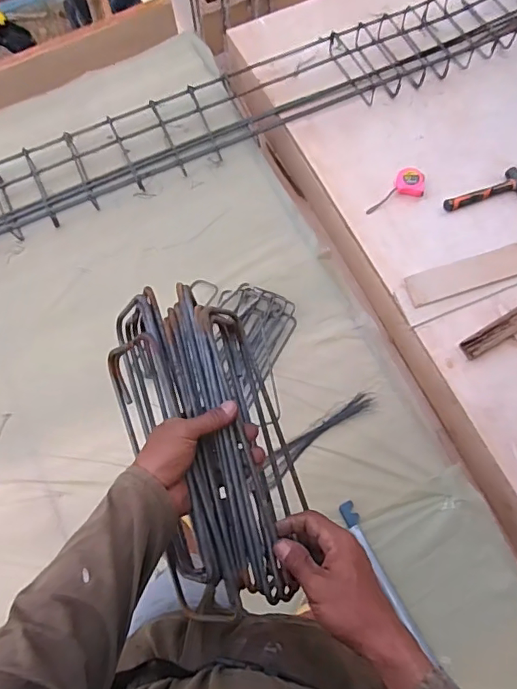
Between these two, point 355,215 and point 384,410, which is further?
point 355,215

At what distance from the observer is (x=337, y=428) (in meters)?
1.420

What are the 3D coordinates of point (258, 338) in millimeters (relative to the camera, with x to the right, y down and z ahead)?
(1, -17, 1528)

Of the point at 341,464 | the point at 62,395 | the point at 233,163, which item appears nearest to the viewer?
the point at 341,464

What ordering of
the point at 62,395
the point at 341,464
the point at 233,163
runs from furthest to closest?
the point at 233,163 → the point at 62,395 → the point at 341,464

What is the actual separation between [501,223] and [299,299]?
702 mm

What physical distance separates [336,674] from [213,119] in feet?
5.939

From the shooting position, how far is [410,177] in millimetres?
1722

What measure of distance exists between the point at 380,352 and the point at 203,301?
56.2 cm

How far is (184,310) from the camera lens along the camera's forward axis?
53.6cm

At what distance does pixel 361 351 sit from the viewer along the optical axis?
1.514 m

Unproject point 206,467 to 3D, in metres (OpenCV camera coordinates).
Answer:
(-0.051, 0.120, 0.498)

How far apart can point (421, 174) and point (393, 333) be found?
0.557 meters

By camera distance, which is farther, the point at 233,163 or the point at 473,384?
the point at 233,163

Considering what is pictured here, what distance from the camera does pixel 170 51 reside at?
2090mm

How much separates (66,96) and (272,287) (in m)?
1.307

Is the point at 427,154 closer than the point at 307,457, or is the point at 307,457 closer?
the point at 307,457

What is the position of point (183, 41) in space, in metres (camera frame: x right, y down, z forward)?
(-0.309, -1.243, 2.091)

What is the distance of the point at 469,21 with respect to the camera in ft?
6.539

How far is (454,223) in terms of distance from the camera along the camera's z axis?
1.673 meters

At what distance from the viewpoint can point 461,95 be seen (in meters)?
1.868

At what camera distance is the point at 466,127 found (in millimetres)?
1819

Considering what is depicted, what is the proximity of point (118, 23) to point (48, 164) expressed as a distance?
83.8cm
